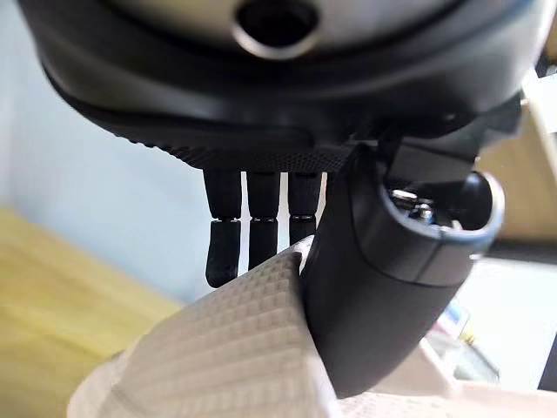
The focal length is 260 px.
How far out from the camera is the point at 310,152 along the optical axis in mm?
69

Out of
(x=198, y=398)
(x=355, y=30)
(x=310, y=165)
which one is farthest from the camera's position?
(x=310, y=165)

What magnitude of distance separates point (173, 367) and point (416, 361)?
0.302 feet

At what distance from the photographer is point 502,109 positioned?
5.1 cm

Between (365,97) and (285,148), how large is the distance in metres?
0.022

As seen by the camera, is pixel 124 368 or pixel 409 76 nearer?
pixel 409 76

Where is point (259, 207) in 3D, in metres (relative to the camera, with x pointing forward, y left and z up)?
(0.152, 0.018, 0.007)

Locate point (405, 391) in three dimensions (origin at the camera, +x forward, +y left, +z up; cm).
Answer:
(11.2, -4.8, -7.2)

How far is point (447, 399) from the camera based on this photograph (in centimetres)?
11.5

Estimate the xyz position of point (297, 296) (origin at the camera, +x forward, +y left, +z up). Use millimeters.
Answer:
(73, -2, -21)

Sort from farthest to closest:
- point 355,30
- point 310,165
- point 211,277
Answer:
point 211,277, point 310,165, point 355,30

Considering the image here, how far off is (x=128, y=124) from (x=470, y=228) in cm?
7.4

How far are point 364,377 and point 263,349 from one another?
0.030 meters

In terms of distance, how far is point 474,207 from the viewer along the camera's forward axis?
0.189 feet

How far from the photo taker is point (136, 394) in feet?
0.245

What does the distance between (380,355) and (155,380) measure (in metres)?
0.062

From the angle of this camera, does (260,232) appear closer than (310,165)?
No

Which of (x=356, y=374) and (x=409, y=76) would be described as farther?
(x=356, y=374)

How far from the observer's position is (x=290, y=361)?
60mm

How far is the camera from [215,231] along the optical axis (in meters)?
0.152

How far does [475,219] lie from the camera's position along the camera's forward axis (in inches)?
2.22

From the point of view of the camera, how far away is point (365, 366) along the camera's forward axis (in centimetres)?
6.9

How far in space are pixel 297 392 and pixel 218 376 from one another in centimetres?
2.1
